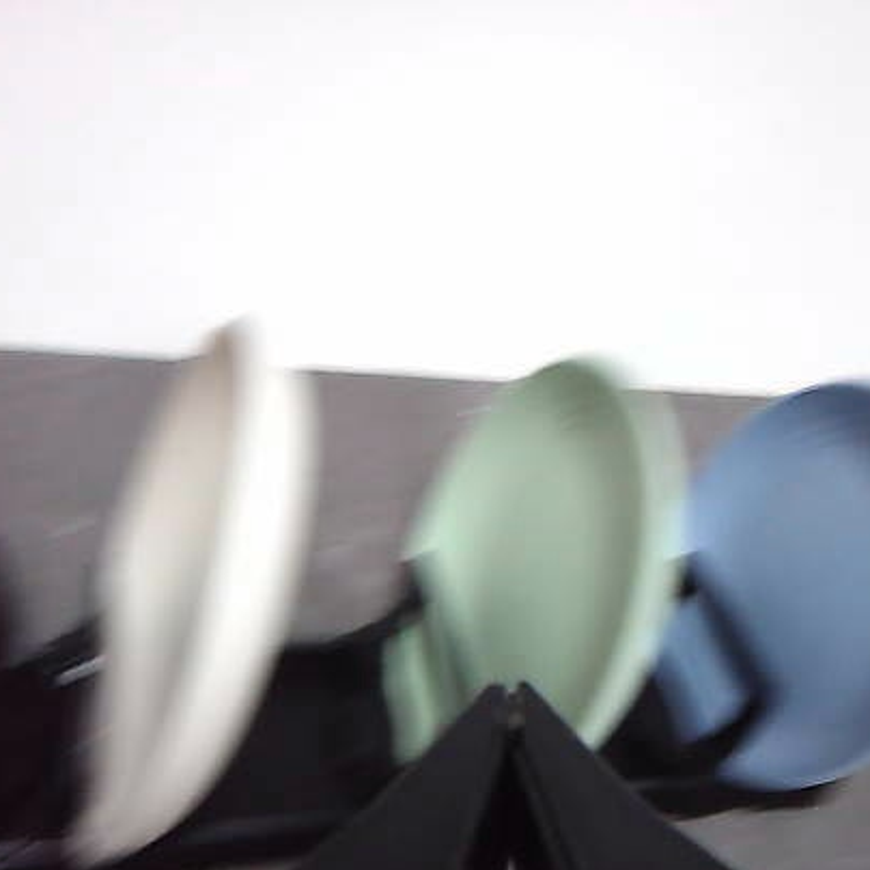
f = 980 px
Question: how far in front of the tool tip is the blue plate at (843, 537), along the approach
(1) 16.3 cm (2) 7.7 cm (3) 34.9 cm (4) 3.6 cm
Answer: (3)

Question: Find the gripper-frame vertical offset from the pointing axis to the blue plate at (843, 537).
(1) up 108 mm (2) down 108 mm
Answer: (2)

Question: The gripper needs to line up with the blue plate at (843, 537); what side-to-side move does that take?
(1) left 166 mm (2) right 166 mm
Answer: (2)

